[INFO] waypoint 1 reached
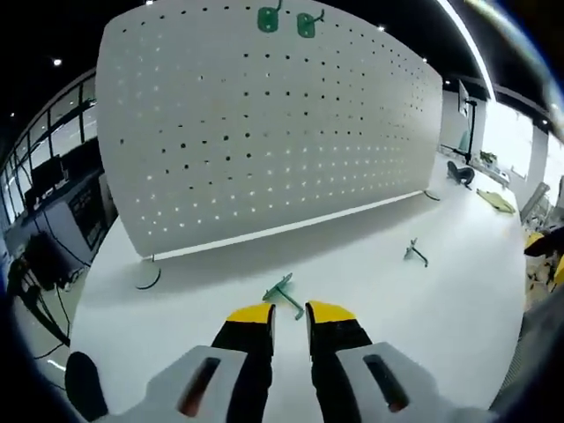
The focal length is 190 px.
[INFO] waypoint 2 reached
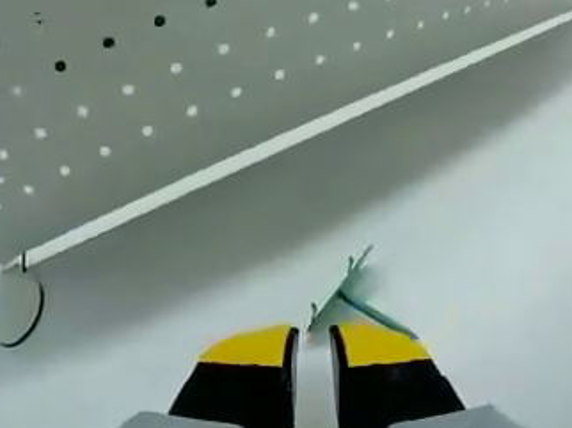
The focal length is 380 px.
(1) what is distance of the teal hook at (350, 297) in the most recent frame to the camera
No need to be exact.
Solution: about 16cm
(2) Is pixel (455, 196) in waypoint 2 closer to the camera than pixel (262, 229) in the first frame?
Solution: yes
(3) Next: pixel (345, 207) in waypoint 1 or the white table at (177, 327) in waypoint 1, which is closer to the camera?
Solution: the white table at (177, 327) in waypoint 1
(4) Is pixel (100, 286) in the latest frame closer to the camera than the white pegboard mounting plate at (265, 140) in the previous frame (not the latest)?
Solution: yes
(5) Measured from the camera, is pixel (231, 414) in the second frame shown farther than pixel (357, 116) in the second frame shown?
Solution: no
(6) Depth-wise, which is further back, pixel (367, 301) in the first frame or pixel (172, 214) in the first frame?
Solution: pixel (172, 214) in the first frame
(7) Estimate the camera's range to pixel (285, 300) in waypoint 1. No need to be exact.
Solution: about 19cm
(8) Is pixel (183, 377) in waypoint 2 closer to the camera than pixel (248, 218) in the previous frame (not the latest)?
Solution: yes
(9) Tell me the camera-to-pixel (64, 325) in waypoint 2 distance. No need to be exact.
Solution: about 17cm
